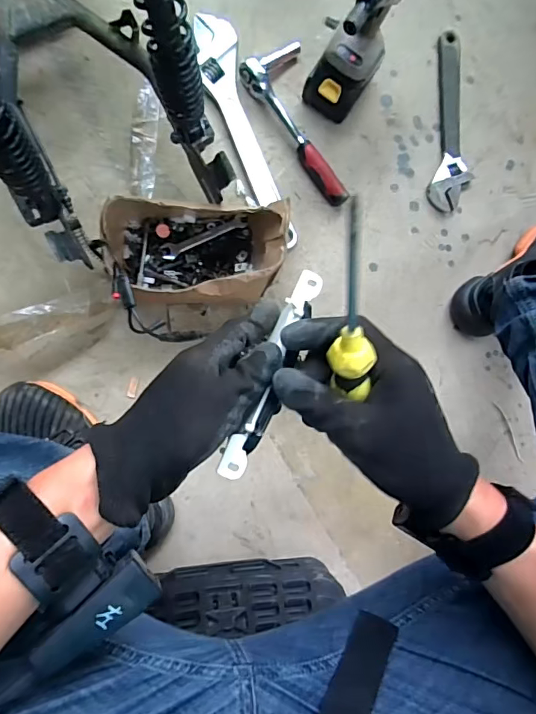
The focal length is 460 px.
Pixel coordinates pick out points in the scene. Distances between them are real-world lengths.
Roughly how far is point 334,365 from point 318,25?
698 mm

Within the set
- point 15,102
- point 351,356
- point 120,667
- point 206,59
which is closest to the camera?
point 351,356

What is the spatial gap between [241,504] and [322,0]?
30.86 inches

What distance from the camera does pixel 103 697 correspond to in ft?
0.96

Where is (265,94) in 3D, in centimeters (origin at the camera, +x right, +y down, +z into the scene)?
(-0.3, -37.5, 66.2)

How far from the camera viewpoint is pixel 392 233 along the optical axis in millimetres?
706

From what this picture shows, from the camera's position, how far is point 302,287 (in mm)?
340

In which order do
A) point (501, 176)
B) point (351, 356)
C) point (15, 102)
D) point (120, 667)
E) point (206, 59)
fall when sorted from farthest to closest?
point (501, 176) > point (206, 59) > point (15, 102) > point (120, 667) > point (351, 356)

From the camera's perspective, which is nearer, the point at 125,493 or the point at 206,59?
the point at 125,493

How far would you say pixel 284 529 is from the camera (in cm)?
66.1

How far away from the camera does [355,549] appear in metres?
0.67

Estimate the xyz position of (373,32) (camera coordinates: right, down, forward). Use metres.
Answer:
(0.141, -0.432, 0.617)

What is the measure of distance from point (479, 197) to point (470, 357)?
0.839 ft

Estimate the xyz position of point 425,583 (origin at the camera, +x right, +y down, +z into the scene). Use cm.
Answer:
(13.3, 19.1, 39.1)

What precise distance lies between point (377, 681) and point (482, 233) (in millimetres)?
641

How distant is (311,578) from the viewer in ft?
1.93

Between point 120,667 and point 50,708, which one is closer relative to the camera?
point 50,708

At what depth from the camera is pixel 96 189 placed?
640 mm

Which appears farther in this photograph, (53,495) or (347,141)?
(347,141)

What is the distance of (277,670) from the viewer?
347mm

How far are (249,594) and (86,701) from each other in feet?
0.96

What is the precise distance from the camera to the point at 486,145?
0.74 m

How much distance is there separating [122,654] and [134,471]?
0.513 ft
